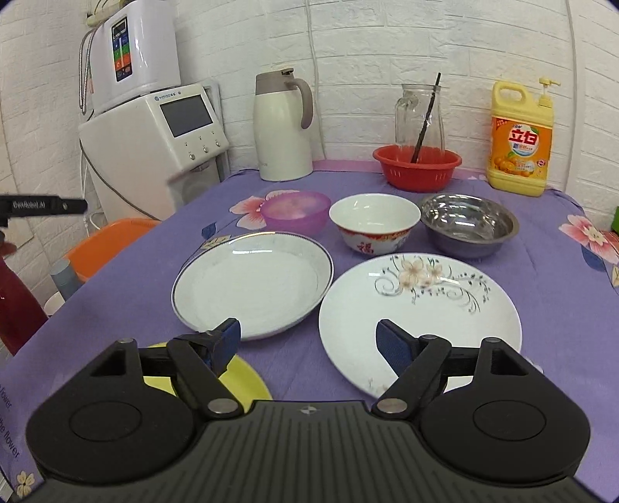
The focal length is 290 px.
Depth reading at the point at 338,140, in cm? No need to be exact.
The point at 338,140 sits about 69 cm away.

How far does the camera sit from the yellow plate near 247,381, in cm? No need to be exact.
Roughly 20 cm.

How far is it from the yellow plate near 247,381 over to the point at 558,289, in cm? No need to be exact.
Somewhere around 35 cm.

How far is the point at 338,140 to the point at 190,148, in cm? No need to be exact.
I'd say 37 cm.

Which one's nearer, the point at 190,148 or the point at 406,298?
Closer: the point at 406,298

In this picture, how far from the camera is the point at 211,208, in cm? No need to be exact.
54 cm from the camera.

how far between the point at 380,69 and the point at 386,60
In cm, please. No need to be exact.
My estimate is 3 cm.

distance camera the point at 558,289
In cm, please. No need to be exact.
Close to 25 cm.

